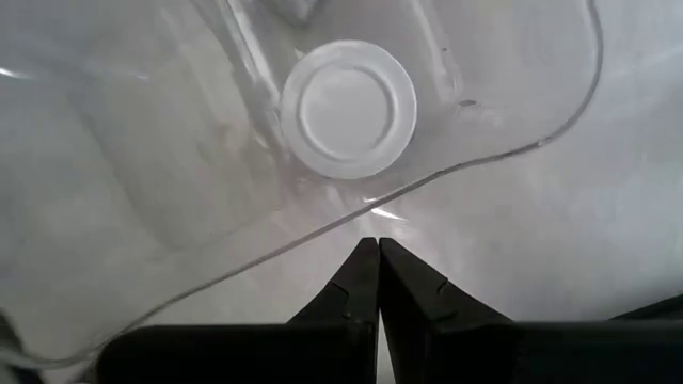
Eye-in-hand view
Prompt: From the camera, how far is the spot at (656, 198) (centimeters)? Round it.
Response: I'd estimate 24 cm.

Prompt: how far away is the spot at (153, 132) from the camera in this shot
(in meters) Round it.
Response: Its depth is about 0.24 m.

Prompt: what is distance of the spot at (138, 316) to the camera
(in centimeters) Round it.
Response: Estimated at 27 cm.

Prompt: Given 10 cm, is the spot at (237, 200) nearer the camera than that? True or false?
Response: False.

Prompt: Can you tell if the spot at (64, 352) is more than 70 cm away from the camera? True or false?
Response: False.

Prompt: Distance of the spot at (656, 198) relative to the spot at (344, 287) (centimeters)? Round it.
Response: Somewhere around 28 cm.

